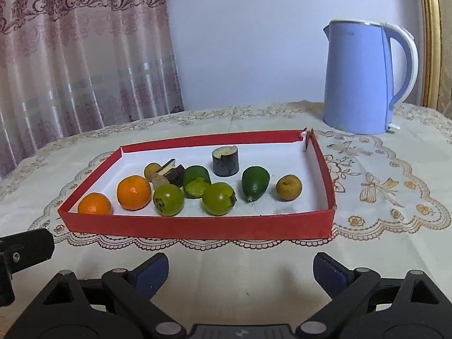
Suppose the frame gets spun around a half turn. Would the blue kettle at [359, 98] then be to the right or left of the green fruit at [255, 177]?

left

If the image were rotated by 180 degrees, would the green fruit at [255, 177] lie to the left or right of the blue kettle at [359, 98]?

right

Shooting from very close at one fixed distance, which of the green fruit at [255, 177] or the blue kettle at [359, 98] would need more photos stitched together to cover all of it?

the blue kettle

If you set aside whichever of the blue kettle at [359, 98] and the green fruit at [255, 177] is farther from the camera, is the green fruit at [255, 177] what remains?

yes

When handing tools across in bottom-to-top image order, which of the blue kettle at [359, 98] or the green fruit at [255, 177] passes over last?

the blue kettle

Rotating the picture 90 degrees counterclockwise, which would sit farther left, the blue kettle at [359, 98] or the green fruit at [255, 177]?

the blue kettle

